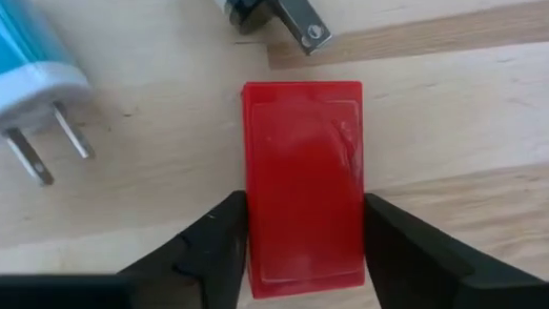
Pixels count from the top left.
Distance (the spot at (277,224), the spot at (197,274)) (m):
0.04
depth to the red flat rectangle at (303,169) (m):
0.10
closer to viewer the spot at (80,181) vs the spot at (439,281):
spot at (439,281)
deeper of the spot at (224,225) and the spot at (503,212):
spot at (503,212)
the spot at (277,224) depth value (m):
0.10
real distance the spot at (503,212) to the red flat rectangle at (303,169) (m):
0.08
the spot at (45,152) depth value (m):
0.10
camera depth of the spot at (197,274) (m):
0.06
